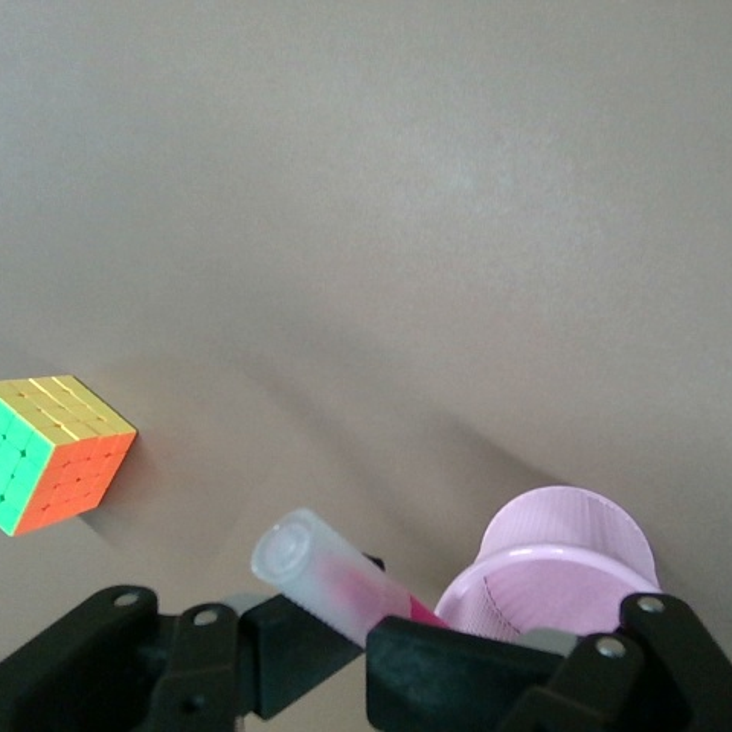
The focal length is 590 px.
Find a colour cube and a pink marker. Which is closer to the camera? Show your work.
Colour cube: pixel (40, 446), depth ≈ 29.7 cm
Pink marker: pixel (301, 557), depth ≈ 11.5 cm
Depths: 11.5 < 29.7
Answer: pink marker
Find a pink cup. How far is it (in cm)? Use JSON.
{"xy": [565, 555], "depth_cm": 19.3}
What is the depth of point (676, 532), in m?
0.270
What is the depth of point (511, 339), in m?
0.286
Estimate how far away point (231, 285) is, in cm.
32.7
